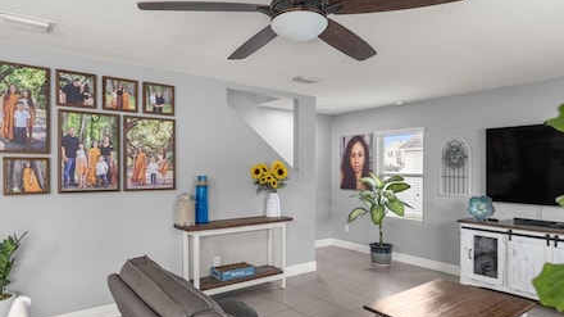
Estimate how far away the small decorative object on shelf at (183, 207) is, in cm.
379.3
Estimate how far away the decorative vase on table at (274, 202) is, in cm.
444.1
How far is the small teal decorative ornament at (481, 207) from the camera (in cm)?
424.2
